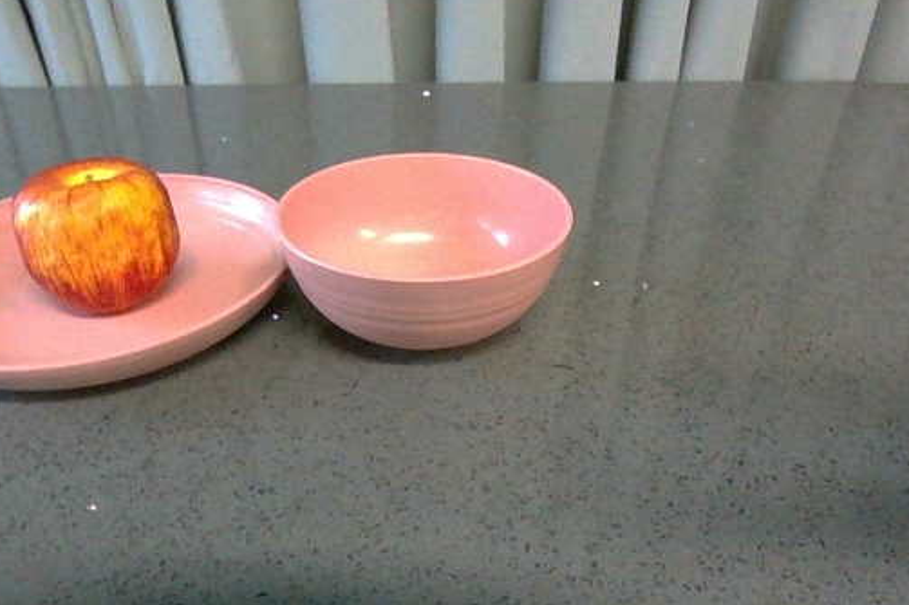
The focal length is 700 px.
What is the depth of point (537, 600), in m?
0.219
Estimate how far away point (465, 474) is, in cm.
26.3
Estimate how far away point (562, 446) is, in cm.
27.6
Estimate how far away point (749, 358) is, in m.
0.324
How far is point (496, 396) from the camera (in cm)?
30.1
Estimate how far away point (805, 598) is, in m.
0.219
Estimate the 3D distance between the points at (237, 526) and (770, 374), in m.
0.237
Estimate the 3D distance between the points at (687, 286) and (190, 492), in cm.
27.2
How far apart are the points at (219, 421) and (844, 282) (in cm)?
33.2
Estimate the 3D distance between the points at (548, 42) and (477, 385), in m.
0.485
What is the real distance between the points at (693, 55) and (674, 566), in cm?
61.7
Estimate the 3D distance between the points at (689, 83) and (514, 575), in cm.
62.9
